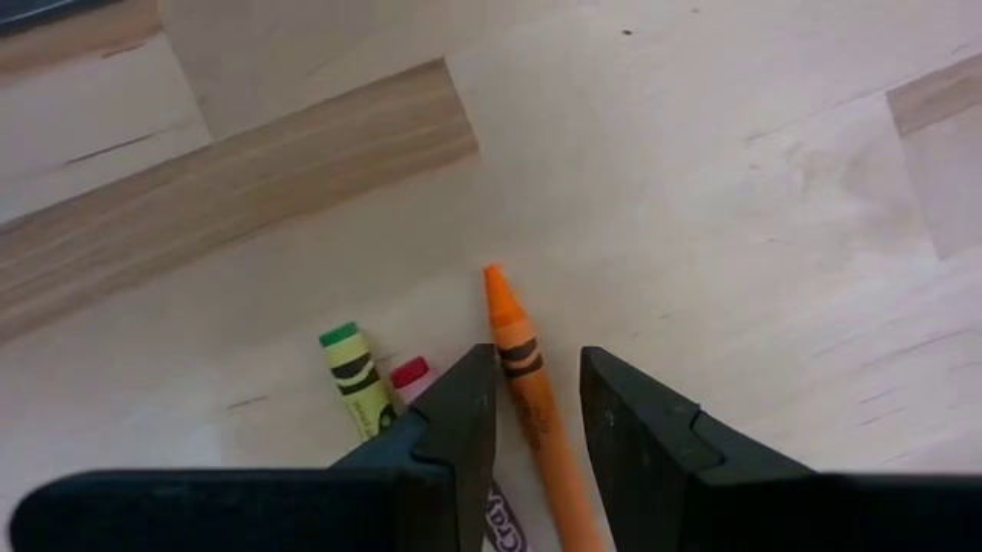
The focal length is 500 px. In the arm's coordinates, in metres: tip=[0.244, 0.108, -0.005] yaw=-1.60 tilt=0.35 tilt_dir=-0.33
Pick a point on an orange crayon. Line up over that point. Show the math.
Orange crayon: pixel (522, 368)
Going straight down, the gripper lands at: (541, 367)
Gap right in the picture ≈ -0.004 m
Gap up in the picture ≈ 0.000 m
Picture right, in the arm's axes = (cos(yaw), sin(yaw)) = (cos(-1.60), sin(-1.60)) = (-0.029, -1.000)
Picture up, in the arm's axes = (-sin(yaw), cos(yaw)) = (1.000, -0.029)
Move = gap right × picture right + gap up × picture up = -0.004 × (-0.029, -1.000) + 0.000 × (1.000, -0.029) = (0.000, 0.004) m
Target = tip + move = (0.244, 0.108) + (0.000, 0.004) = (0.244, 0.112) m
Length of the move = √(0.000² + 0.004²) = 0.004 m
Lined up to begin with (within 0.02 m)? 0.004 < 0.02, so yes
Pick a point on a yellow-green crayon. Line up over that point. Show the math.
Yellow-green crayon: pixel (353, 376)
Going straight down, the gripper lands at: (541, 367)
Gap right in the picture ≈ -0.040 m
Gap up in the picture ≈ -0.001 m
Picture right, in the arm's axes = (cos(yaw), sin(yaw)) = (cos(-1.60), sin(-1.60)) = (-0.029, -1.000)
Picture up, in the arm's axes = (-sin(yaw), cos(yaw)) = (1.000, -0.029)
Move = gap right × picture right + gap up × picture up = -0.040 × (-0.029, -1.000) + (-0.001) × (1.000, -0.029) = (0.000, 0.040) m
Target = tip + move = (0.244, 0.108) + (0.000, 0.040) = (0.244, 0.148) m
Length of the move = √(0.000² + 0.040²) = 0.040 m
Lined up to begin with (within 0.02 m)? 0.040 ≥ 0.02, so no
